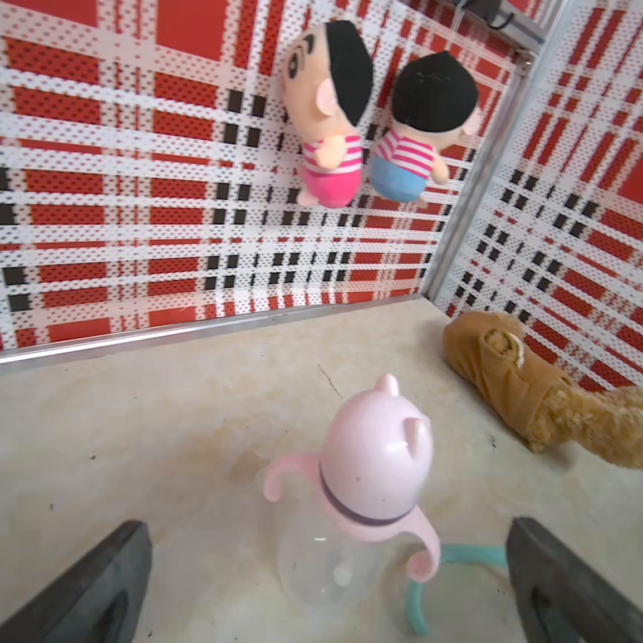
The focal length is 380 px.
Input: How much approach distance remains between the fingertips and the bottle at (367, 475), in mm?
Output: The bottle at (367, 475) is 89 mm ahead.
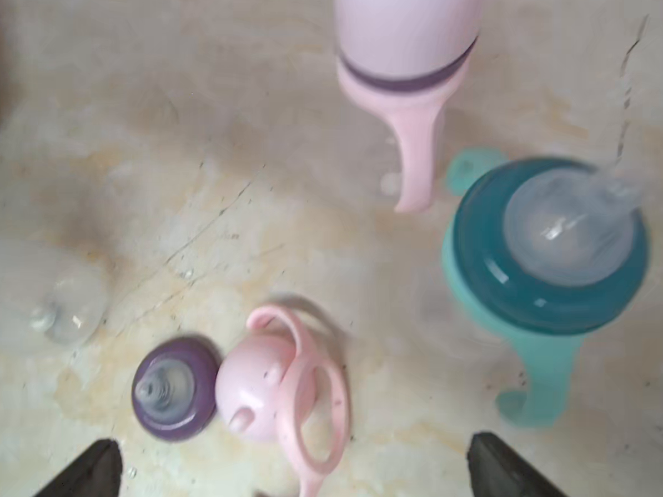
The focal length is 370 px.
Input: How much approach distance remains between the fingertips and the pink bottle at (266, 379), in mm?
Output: The pink bottle at (266, 379) is 111 mm ahead.
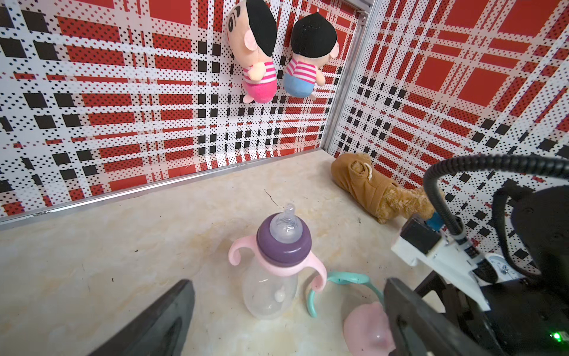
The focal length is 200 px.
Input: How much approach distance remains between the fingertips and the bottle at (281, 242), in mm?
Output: The bottle at (281, 242) is 97 mm ahead.
